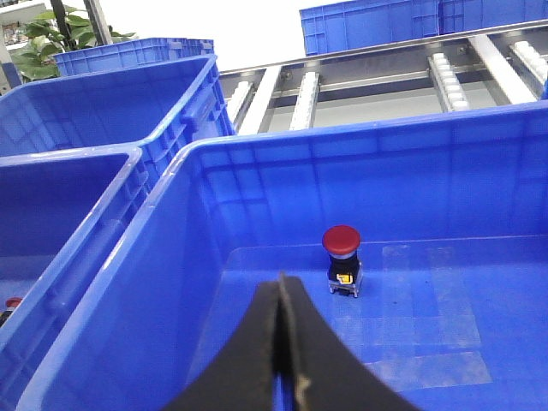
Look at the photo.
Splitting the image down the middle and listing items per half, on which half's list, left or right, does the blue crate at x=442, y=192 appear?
Right.
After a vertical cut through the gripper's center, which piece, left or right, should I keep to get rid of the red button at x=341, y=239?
Left.
